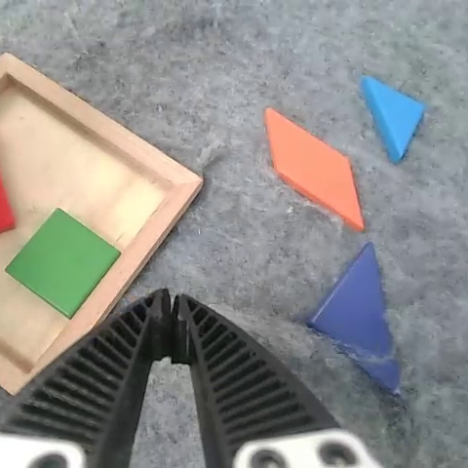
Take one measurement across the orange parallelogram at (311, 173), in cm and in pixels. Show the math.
Physical size ≈ 2.7 cm
Endpoints: (299, 192), (330, 146)
Apparent size = √((330 - 299)² + (192 - 146)²) = 55 px
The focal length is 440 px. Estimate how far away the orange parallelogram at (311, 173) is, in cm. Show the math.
Distance from the camera = focal length × physical size / apparent size = 440 × 2.7 / 55 = 21.6 cm
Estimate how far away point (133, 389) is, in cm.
9.8
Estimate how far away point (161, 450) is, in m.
0.179
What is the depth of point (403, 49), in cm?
23.7
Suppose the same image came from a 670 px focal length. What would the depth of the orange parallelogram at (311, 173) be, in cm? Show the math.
Distance from the camera = focal length × physical size / apparent size = 670 × 2.7 / 55 = 32.9 cm
